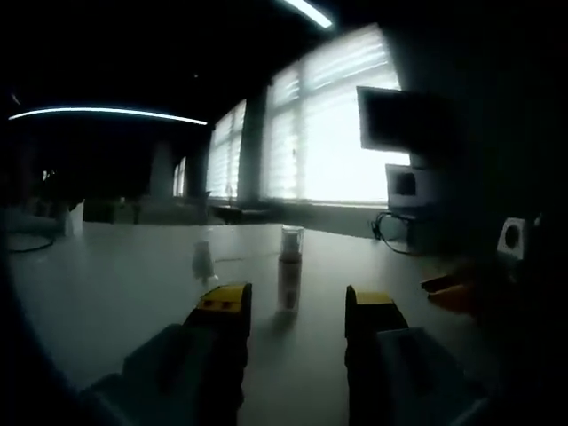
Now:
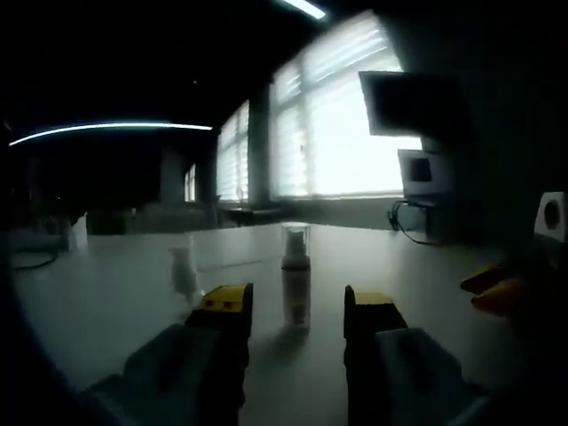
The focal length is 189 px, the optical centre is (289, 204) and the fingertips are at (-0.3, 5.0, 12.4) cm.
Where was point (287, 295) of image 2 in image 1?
[281, 286]
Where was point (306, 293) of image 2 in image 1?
[299, 284]
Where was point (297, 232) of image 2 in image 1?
[292, 233]
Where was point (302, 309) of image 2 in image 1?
[293, 295]
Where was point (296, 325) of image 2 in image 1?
[288, 309]
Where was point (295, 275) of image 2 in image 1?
[291, 269]
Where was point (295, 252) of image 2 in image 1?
[290, 251]
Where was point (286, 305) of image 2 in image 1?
[280, 295]
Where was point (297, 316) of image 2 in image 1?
[289, 301]
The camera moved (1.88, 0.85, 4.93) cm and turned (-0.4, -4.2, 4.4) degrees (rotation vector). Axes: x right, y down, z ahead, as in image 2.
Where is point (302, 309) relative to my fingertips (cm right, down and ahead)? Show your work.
Match in image 1: (293, 295)
Lens distortion: too large to triangulate
Depth ≈ 17.4 cm
Right of the camera ≈ 1.4 cm
Down from the camera ≈ 10.8 cm
Offset = (right, down, depth) − fingertips = (1.4, 10.8, 17.4) − (-0.3, 5.0, 12.4) = (1.7, 5.8, 5.0) cm
Between the fingers? no
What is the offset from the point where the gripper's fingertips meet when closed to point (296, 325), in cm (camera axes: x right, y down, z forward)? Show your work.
Match in image 1: (288, 309)
Lens distortion: too large to triangulate
Depth ≈ 17.6 cm
Right of the camera ≈ 0.8 cm
Down from the camera ≈ 13.1 cm
Offset = (right, down, depth) − fingertips = (0.8, 13.1, 17.6) − (-0.3, 5.0, 12.4) = (1.1, 8.1, 5.2) cm
Between the fingers? no
